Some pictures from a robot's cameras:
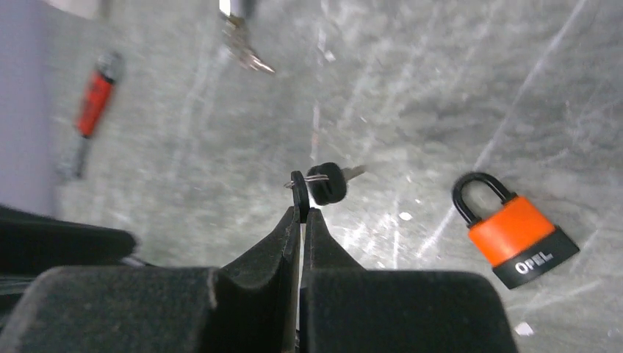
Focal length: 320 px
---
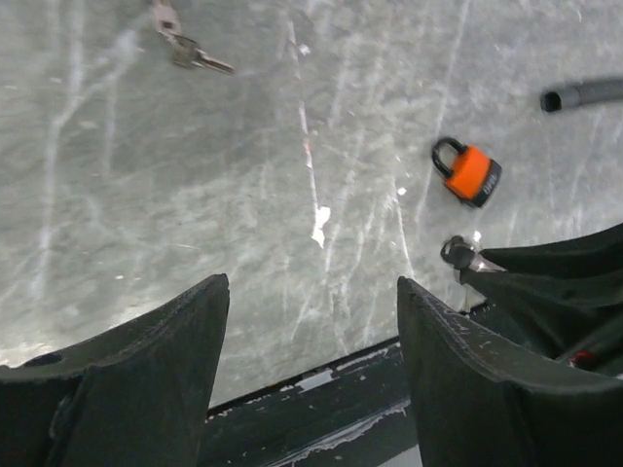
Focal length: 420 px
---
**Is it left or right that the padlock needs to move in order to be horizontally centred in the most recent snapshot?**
left

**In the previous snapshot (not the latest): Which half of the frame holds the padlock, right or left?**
right

